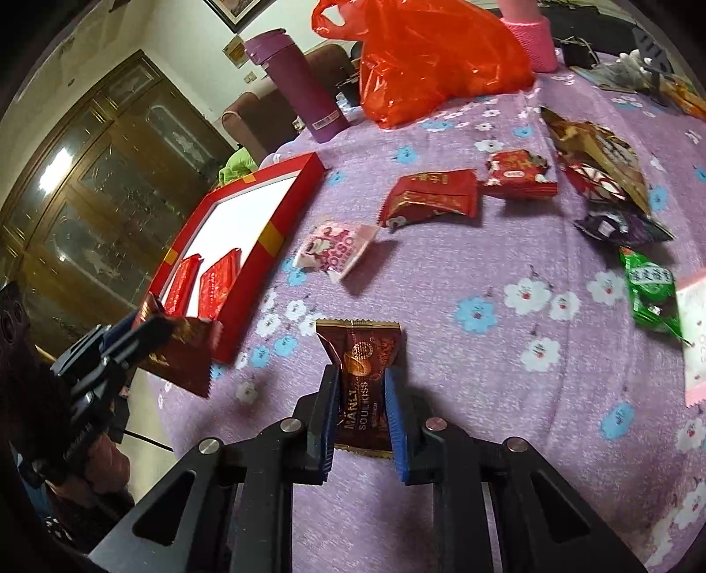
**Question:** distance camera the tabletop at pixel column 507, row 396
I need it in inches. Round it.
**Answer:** Depth: 4 in.

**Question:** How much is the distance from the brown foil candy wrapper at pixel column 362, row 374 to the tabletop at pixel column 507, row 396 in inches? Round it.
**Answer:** Straight line: 3 in.

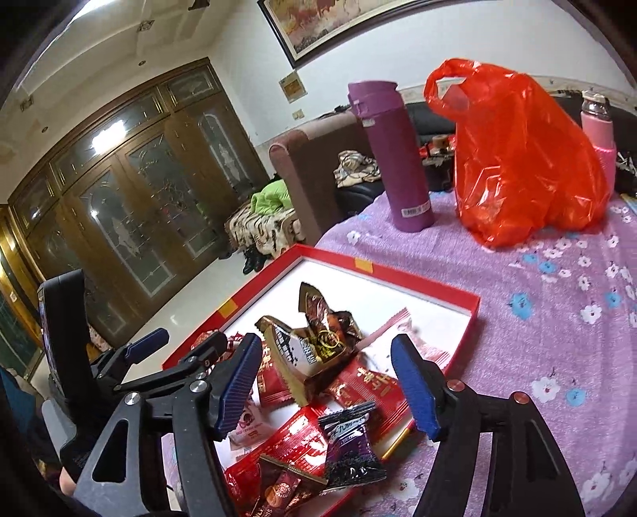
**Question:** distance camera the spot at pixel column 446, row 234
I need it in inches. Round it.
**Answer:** Depth: 12 in.

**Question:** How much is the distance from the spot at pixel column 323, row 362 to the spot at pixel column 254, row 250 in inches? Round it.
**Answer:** Straight line: 85 in.

